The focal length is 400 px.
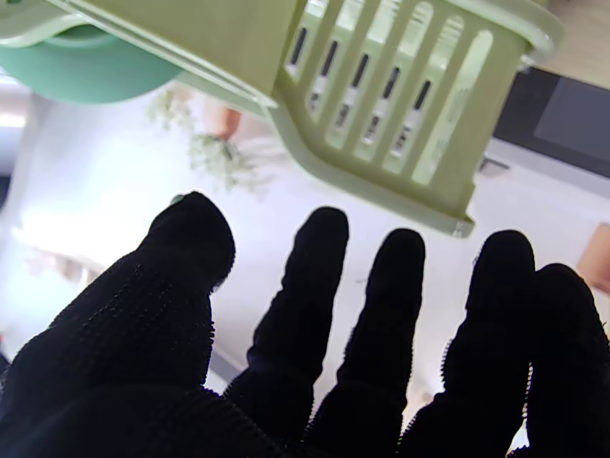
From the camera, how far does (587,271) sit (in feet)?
1.73

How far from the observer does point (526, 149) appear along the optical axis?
57.3 centimetres

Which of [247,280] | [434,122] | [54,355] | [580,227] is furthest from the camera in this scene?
[247,280]

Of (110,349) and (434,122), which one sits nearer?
(110,349)

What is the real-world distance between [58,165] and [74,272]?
276 mm

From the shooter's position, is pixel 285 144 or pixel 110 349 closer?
pixel 110 349

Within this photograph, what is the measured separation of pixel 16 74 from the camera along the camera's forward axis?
288mm

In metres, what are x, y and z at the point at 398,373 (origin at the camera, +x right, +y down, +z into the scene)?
(0.030, 0.046, 0.123)

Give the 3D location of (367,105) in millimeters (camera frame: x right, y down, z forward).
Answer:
(39, -77, 243)

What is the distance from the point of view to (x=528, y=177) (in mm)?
575

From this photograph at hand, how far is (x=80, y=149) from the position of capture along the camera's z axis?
1.01 meters

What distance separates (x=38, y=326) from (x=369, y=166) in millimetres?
1281

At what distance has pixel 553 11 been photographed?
1.038 ft

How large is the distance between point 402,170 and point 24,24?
0.25m

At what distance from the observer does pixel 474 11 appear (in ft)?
0.73

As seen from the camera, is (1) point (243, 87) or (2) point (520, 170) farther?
(2) point (520, 170)

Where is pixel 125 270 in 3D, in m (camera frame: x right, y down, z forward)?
(-0.033, 0.008, 0.078)

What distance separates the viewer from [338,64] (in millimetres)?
242

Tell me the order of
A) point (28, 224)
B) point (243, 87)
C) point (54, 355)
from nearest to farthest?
point (54, 355) < point (243, 87) < point (28, 224)

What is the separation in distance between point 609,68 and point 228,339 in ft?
2.71

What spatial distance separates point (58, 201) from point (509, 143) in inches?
41.71

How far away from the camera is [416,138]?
0.802 ft

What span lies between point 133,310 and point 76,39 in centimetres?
27.1
